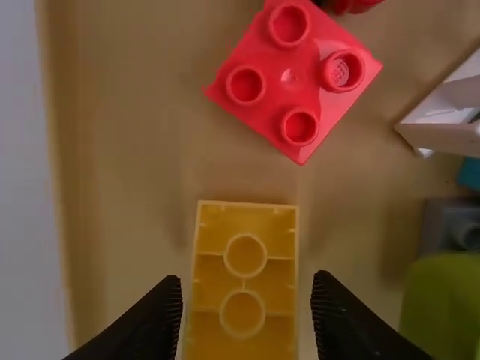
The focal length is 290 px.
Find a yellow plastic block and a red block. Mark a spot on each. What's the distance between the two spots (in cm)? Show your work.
Yellow plastic block: at (242, 304), depth ≈ 8.8 cm
Red block: at (292, 78), depth ≈ 7.4 cm
Gap across the image ≈ 6.4 cm
Depth gap = 8.8 − 7.4 = 1.4 cm
Straight-line distance = √(gap across the image² + depth gap²) = √(6.4² + 1.4²) = 6.6 cm
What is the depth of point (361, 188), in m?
0.10
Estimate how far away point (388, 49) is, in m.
0.09
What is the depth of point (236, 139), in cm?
9.8
